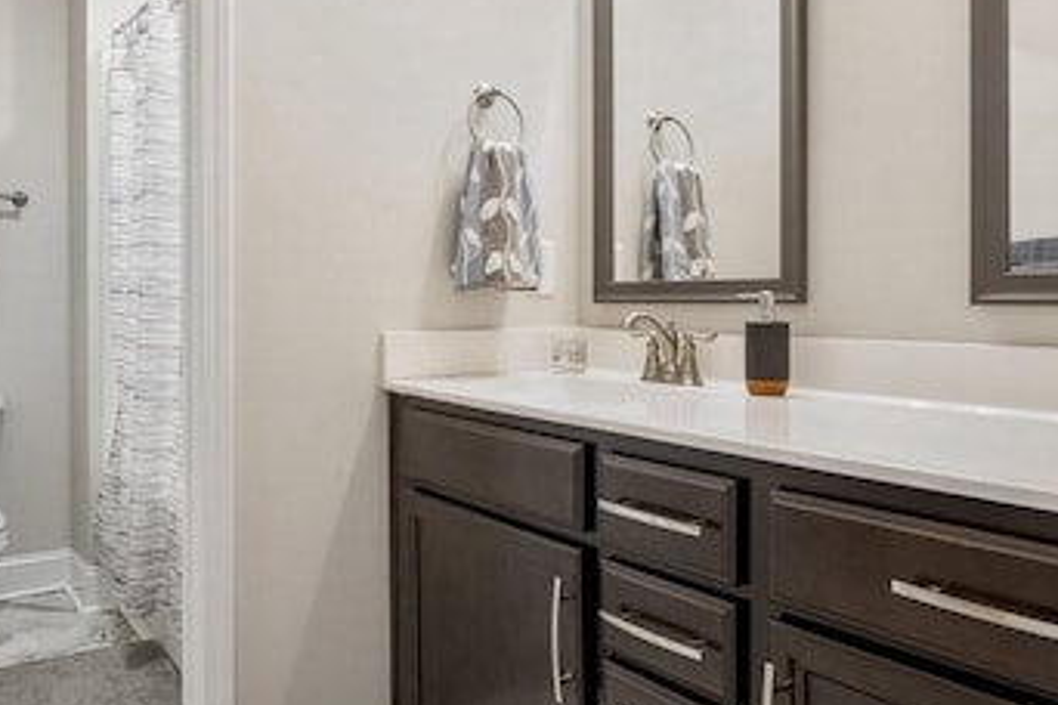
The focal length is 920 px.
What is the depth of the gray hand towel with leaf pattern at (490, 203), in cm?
198.8
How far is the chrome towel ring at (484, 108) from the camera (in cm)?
208.7
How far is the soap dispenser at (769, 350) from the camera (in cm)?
168.3
